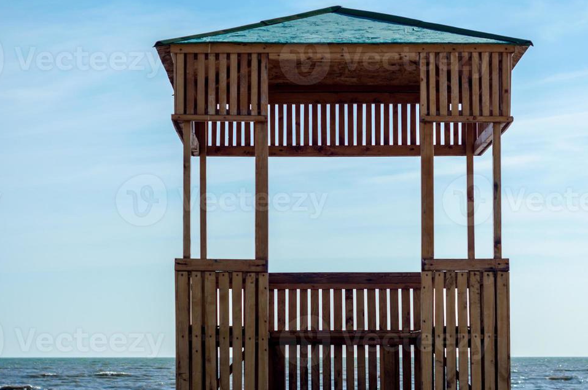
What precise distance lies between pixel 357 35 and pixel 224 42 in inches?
57.7

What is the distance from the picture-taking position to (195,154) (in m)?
12.0

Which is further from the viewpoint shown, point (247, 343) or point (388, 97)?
point (388, 97)

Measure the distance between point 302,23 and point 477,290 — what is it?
381cm

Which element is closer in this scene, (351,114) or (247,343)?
(247,343)

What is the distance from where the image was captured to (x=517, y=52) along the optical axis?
9988 millimetres

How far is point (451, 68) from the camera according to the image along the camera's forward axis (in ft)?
32.8

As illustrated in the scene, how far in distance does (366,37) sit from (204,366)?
3.93 metres

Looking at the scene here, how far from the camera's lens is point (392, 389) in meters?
10.5

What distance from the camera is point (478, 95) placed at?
9.95m

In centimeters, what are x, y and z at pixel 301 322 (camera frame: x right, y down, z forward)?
(9, 148, 1092)

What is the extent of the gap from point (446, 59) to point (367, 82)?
1.86m

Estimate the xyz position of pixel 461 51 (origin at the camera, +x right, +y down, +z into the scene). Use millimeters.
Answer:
(1792, -1540, 10001)

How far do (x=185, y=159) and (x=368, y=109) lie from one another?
3.06m

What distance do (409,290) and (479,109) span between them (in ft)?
7.81

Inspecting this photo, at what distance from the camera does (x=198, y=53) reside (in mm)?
10130

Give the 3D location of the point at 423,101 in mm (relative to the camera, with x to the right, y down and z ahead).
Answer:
(1375, -993, 9949)

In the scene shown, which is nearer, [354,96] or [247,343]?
[247,343]

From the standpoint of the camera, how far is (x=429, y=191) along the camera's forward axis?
32.3ft

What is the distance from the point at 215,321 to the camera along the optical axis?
9.79 meters

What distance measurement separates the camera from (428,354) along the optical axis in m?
9.68
